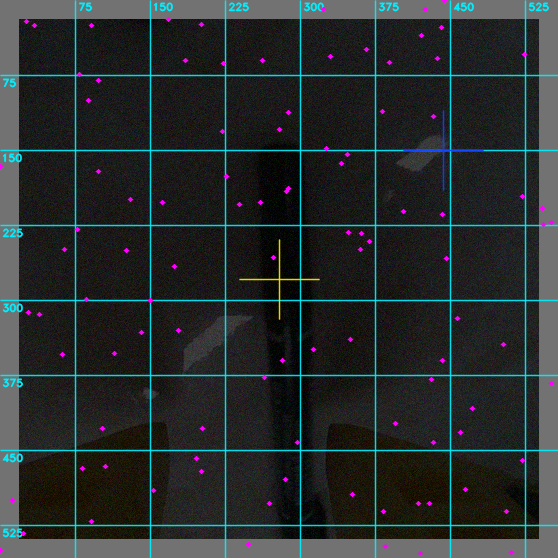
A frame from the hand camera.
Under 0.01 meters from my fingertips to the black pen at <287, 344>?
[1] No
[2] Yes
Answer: 1
